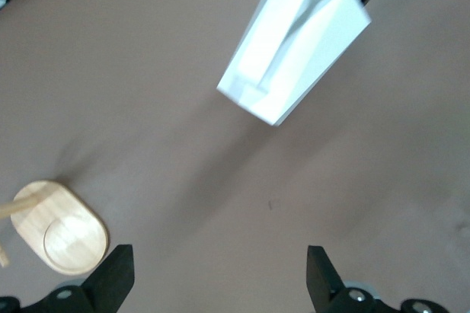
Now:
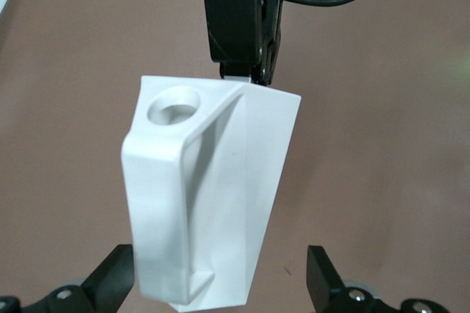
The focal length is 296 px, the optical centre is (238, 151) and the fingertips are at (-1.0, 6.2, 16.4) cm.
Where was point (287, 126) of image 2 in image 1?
[347, 35]
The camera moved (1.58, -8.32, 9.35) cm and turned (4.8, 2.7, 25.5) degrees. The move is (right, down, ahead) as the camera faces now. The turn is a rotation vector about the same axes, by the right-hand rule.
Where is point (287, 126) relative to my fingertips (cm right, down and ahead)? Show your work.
Same point in image 1: (347, 35)
Lens distortion: small
Without the rotation = (347, 35) rotated by (-4.8, -2.7, -25.5) degrees = (276, 33)
Shift in y = 33 - 126 = -93 px
Pixels from centre = 33 - 151 = -118 px
Depth = (focal length * move down - pixels from centre * move ahead) / shift = (296 * (-8.32) - (-118) * 9.35) / (-93) = (-2462.72 - (-1103.3)) / (-93) = -1359.42 / (-93) = 14.6 cm
Right of the camera = (x - centre x) * depth / focal length = (287 - 238) * 14.6 / 296 = 2.4 cm
Down from the camera = (y - centre y) * depth / focal length = (126 - 151) * 14.6 / 296 = -1.2 cm
From the fingertips = (right, down, depth) - fingertips = (2.4, -1.2, 14.6) - (-1.0, 6.2, 16.4) = (3.4, -7.4, -1.8) cm
Between the fingers? no
